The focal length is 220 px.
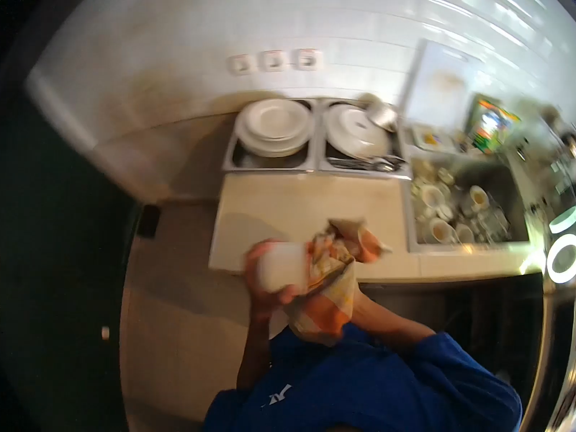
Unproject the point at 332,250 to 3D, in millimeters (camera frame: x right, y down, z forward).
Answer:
(66, 52, 326)

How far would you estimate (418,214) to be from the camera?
637 mm

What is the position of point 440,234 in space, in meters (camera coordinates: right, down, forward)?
(0.473, 0.055, 0.570)

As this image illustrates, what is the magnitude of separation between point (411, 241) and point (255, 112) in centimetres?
58.7

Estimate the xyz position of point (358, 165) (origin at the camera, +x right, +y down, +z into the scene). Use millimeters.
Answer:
(192, -140, 577)

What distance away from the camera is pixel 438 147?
1.953 feet

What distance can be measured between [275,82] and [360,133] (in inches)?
13.10

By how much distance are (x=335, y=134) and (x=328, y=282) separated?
45.9 centimetres

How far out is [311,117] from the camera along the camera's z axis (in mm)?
647

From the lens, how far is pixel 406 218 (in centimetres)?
53.6

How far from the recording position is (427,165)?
2.528ft

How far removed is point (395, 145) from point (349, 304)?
0.568m

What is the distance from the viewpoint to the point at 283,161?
700 millimetres

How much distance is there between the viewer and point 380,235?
51.8cm

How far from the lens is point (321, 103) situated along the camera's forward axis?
0.677m

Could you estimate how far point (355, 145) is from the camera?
1.937ft
